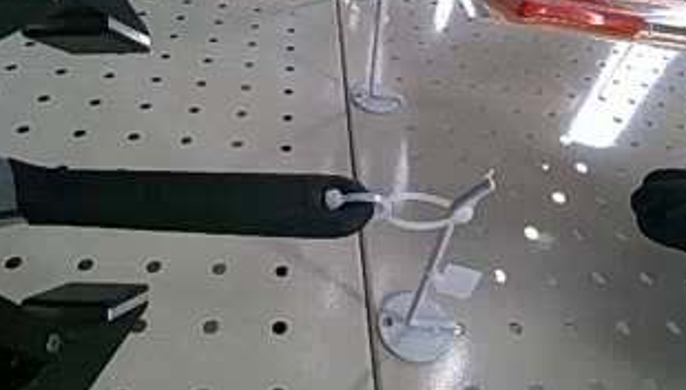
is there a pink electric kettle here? no
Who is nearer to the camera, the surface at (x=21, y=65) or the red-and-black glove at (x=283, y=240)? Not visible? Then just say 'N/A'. N/A
Determine whether the white hook at (x=472, y=198) is positioned farther from the camera than the surface at (x=656, y=255). Not visible? Then just say 'N/A'. no
